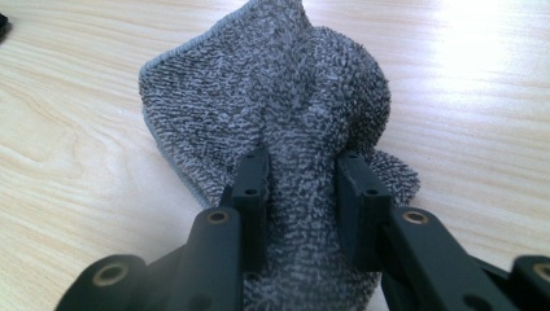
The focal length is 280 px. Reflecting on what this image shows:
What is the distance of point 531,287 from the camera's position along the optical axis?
0.051 metres

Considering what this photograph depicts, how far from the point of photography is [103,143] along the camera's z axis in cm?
16.6

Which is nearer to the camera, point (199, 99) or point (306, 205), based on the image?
point (306, 205)

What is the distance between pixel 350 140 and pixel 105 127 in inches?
5.96

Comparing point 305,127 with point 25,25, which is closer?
point 305,127

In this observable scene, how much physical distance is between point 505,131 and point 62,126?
0.832ft

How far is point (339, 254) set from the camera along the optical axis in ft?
0.265

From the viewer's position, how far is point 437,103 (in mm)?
154

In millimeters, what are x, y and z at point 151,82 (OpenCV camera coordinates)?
(-48, -28, 110)

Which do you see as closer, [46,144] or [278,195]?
[278,195]

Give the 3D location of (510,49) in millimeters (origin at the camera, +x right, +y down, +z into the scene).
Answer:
(144, -64, 171)

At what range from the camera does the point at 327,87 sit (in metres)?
0.094

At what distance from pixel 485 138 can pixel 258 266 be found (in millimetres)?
131

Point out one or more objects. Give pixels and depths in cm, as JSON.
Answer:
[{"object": "cloth", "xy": [273, 97], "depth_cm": 9.9}]

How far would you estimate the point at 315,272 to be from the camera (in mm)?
78

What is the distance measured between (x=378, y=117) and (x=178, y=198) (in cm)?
9.9

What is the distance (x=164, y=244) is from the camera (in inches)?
4.95

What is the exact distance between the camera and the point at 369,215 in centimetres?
7.2
